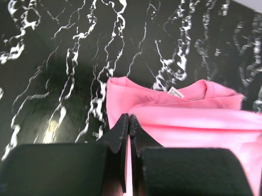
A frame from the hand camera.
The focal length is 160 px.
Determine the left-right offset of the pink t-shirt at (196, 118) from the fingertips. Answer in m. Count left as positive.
-0.093
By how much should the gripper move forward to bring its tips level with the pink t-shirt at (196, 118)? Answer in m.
0.044
